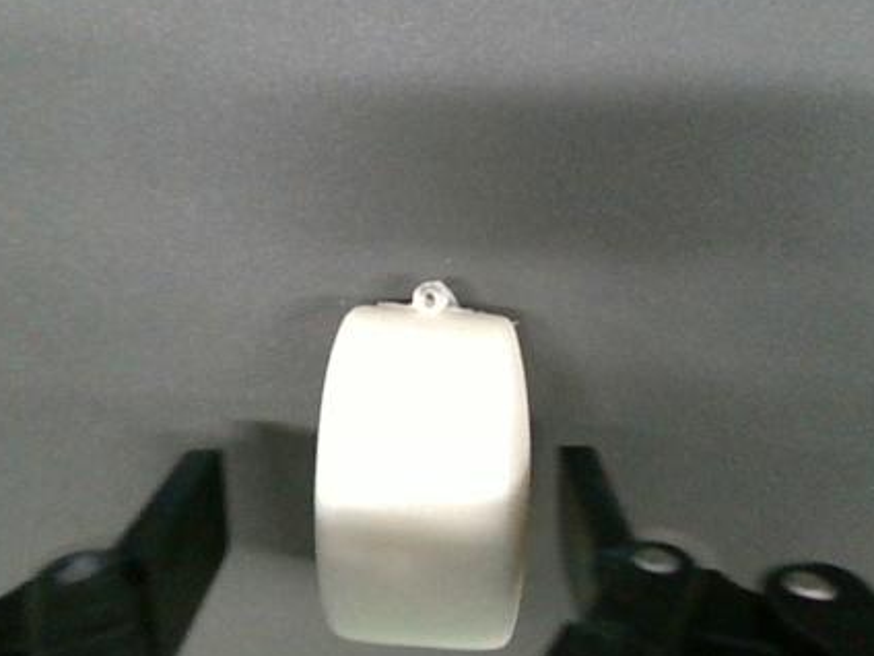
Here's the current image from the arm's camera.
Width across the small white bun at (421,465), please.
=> 3.7 centimetres
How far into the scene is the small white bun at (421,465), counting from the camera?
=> 13.5 centimetres
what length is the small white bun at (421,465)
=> 6.5 centimetres
